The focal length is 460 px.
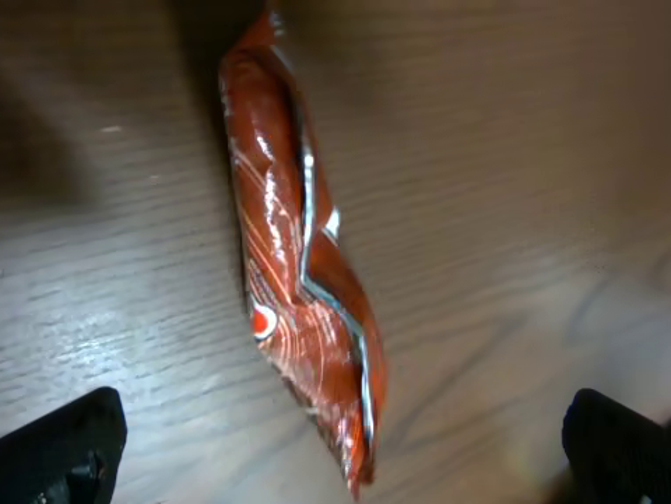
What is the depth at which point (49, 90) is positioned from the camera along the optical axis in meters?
0.119

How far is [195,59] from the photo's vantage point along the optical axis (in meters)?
0.134

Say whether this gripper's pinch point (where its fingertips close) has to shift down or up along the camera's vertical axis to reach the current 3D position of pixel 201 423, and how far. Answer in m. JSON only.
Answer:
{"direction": "down", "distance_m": 0.032}

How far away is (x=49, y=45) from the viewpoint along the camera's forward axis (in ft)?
0.382

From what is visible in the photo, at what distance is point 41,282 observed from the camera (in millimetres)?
133

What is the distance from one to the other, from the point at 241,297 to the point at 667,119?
0.276 meters

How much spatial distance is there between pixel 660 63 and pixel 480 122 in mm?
139

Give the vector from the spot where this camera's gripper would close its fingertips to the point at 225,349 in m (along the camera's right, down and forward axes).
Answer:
(-0.042, 0.002, 0.075)

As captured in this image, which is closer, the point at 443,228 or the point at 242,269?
the point at 242,269

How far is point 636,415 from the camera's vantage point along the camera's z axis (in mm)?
77

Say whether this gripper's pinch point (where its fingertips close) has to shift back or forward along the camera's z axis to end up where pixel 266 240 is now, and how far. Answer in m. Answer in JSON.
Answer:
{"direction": "forward", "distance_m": 0.043}

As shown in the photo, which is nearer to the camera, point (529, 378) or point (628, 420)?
point (628, 420)

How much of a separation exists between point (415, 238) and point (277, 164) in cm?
8.8

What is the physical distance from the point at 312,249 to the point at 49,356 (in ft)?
0.287

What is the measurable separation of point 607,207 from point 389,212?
16.2cm

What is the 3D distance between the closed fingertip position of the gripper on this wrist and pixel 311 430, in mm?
120

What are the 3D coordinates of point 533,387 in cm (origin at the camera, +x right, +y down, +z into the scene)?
(12.9, 8.8, 29.0)

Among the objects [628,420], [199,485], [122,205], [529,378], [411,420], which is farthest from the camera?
[529,378]

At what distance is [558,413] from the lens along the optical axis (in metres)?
0.320

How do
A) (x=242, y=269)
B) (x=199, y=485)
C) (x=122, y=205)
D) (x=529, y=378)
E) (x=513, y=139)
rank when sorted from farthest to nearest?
(x=529, y=378) > (x=513, y=139) > (x=199, y=485) > (x=242, y=269) > (x=122, y=205)

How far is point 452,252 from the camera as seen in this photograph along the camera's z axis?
213mm

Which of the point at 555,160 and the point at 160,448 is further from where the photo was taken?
the point at 555,160

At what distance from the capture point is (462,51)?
0.589 feet

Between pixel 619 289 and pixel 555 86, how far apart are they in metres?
0.168

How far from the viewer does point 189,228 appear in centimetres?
14.9

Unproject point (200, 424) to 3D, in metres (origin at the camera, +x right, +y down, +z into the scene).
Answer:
(-0.052, 0.067, 0.176)

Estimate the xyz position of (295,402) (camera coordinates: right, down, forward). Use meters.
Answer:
(-0.017, 0.065, 0.196)
